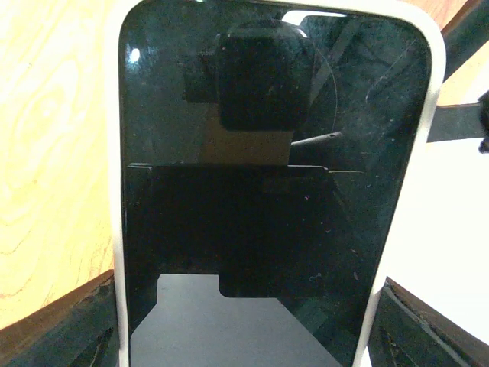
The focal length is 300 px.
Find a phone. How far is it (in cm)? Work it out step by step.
Position in the image: (272, 120)
Opposite edges: (111, 183), (401, 183)
Apparent size = 401 - 111 = 290 px
True size: about 7.2 cm
Depth = focal length * true size / apparent size = 300 * 7.2 / 290 = 7.4 cm
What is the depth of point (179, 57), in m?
0.065
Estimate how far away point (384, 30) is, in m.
0.063
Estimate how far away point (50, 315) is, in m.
0.063
